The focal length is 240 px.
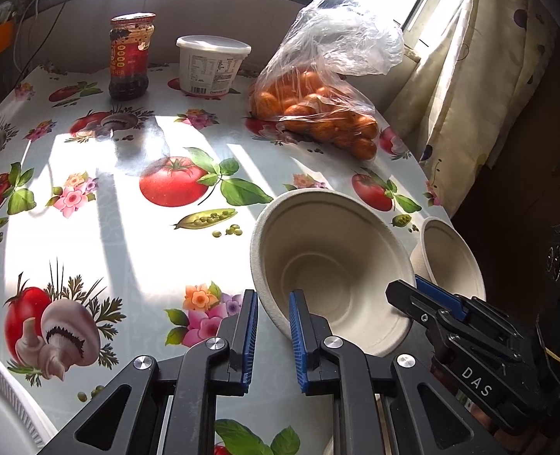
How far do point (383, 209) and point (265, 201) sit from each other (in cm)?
16.1

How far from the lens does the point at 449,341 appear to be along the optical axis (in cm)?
8.7

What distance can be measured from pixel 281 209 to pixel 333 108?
21.9 centimetres

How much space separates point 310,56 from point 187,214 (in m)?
0.268

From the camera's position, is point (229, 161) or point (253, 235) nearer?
point (253, 235)

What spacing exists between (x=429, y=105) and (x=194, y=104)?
1.827 feet

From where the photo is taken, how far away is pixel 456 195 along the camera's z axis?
1.422 ft

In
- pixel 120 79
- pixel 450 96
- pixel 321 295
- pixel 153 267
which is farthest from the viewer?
pixel 450 96

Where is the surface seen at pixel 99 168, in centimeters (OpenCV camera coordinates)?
(-18.1, -6.2, 18.5)

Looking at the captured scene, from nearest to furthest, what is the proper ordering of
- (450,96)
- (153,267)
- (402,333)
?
1. (402,333)
2. (153,267)
3. (450,96)

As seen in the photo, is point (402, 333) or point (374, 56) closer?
point (402, 333)

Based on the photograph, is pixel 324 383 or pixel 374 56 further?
pixel 374 56

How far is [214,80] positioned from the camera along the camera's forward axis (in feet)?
0.989

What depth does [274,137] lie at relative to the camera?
0.993 feet

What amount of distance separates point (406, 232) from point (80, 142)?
0.424m

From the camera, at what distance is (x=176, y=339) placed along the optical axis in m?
0.134

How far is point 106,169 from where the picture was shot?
0.613 feet

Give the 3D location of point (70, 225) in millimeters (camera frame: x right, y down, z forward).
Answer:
(-177, -4, 144)

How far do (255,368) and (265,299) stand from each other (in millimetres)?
61

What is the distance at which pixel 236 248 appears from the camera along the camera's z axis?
18.8cm

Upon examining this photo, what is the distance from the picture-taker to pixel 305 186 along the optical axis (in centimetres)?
26.1

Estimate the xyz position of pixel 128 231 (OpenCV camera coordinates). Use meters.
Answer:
(-0.121, 0.002, 0.163)

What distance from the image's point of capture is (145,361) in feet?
0.204
